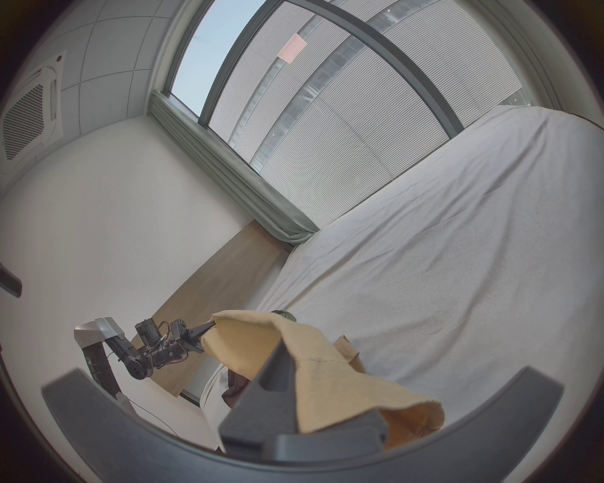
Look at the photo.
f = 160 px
Prompt: What distance is there between the surface at (216,118) and the surface at (174,186) in feet? Answer in JSON.
Response: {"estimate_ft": 2.5}

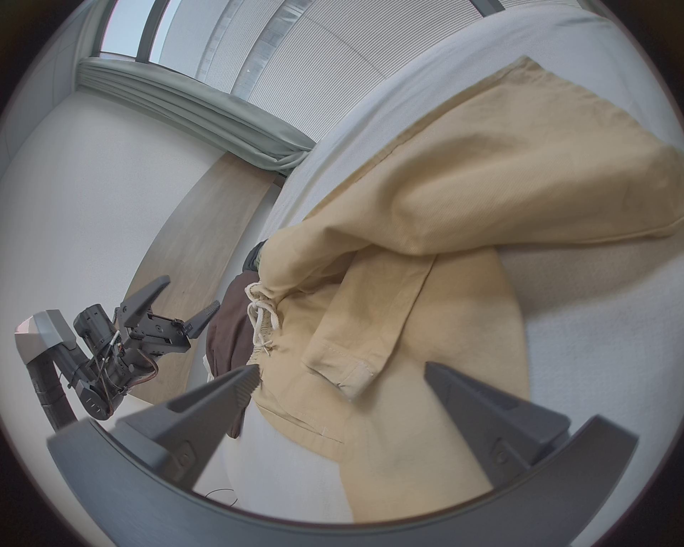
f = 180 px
Prompt: What distance is there between the surface at (309,111) and the surface at (351,310) in feet? Answer in JSON.
Response: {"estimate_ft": 4.1}

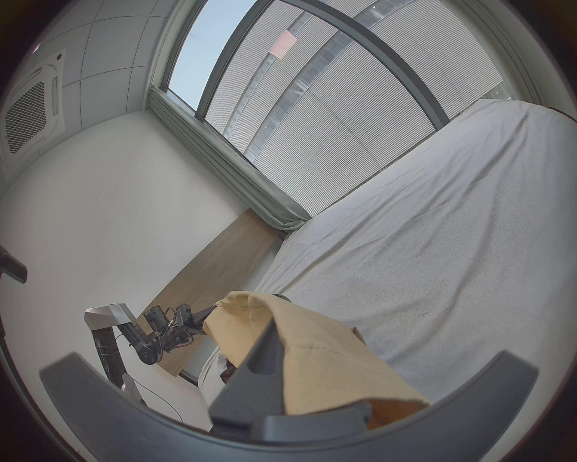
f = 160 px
Prompt: What distance is there between the surface at (219,155) and the surface at (324,242) in feet? Answer in JSON.
Response: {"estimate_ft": 4.0}

